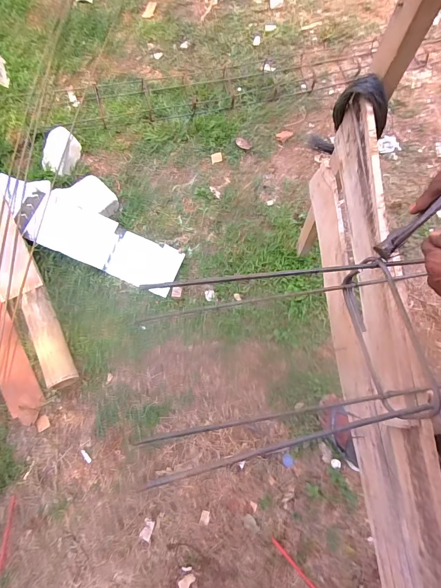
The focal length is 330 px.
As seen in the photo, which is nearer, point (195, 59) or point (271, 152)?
point (271, 152)

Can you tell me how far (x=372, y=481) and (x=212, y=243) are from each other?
968 millimetres

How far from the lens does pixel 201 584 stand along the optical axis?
3.230 ft

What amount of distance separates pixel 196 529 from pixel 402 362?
35.67 inches

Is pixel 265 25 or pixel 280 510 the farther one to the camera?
pixel 265 25

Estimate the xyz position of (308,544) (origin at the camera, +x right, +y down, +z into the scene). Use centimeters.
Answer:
(27.4, 78.2, 101.4)

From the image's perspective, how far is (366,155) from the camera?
554 millimetres

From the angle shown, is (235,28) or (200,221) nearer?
(200,221)

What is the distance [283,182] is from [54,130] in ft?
3.332

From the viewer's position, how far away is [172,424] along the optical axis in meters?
1.089

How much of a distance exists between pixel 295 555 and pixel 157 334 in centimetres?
83.8

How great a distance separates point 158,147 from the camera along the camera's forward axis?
150.4 centimetres

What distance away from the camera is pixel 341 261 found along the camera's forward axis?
77.0 cm

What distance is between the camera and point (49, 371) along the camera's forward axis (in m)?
1.082

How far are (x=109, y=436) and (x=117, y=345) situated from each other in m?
0.310

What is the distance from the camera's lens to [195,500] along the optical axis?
1043 millimetres

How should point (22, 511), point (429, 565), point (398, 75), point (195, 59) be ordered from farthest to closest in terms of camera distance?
point (195, 59) → point (22, 511) → point (398, 75) → point (429, 565)

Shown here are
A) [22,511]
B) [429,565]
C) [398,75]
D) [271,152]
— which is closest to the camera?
[429,565]

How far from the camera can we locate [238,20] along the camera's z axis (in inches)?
71.96

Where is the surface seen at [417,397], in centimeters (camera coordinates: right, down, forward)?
(26.4, 13.8, 43.6)

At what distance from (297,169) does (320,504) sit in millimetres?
1316

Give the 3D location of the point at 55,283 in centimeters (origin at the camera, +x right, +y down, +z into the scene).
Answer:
(-62.6, -4.0, 123.8)

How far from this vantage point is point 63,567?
0.953 meters
